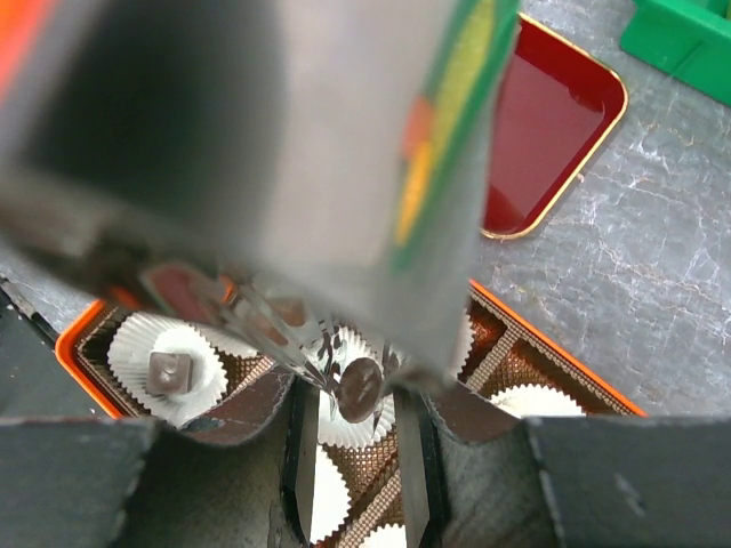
<question>you're the gripper. is the green basket at pixel (x=681, y=37) less than 200 mm from your fingertips?</question>
<answer>no</answer>
<question>How far ahead, along the approach direction, is the red tray at pixel (x=562, y=102) from the gripper fingers, in millimetres? No need to be exact. Reply in plain English.</question>
<answer>249 mm from the fingertips.</answer>
<question>In the photo, does the red tray at pixel (x=562, y=102) appear to the left of the hand?</question>
<answer>no</answer>
